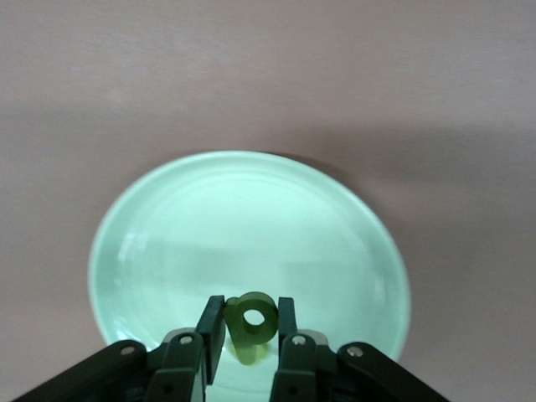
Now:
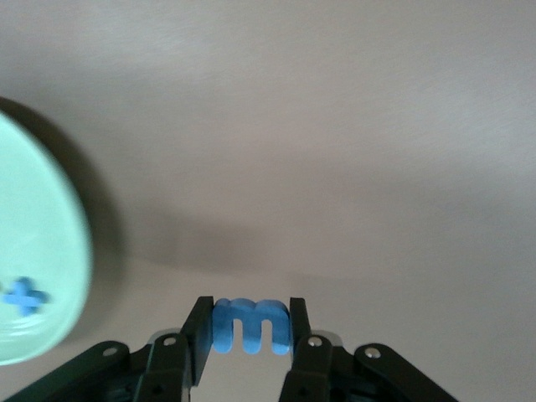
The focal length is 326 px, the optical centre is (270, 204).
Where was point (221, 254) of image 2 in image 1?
[521, 269]
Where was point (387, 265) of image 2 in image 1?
out of view
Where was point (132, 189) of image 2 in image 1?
[420, 220]
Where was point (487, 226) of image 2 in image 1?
out of view
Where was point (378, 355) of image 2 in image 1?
on the gripper
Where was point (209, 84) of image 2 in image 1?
[514, 90]
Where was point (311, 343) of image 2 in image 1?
on the gripper
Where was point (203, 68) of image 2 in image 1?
[507, 74]
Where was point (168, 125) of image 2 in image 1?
[464, 144]
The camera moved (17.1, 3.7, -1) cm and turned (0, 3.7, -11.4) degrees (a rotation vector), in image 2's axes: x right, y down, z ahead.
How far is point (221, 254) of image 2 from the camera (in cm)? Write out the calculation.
Match in image 1: (521, 269)
Lens distortion: small
With the camera's turn undone = (521, 269) rotated by (0, -3.7, 11.4) degrees = (472, 310)
Parallax in x = 472 - 221 = 251 px
Pixels from centre = 472 - 270 = 202 px
Depth = (focal length * move right - pixels from centre * move ahead) / parallax = (326 * 17.1 - 202 * (-1)) / 251 = (5574.6 - (-202)) / 251 = 5776.6 / 251 = 23.0 cm
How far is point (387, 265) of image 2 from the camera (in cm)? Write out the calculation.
Match in image 1: out of view, so can't triangulate
Depth: about 22.0 cm
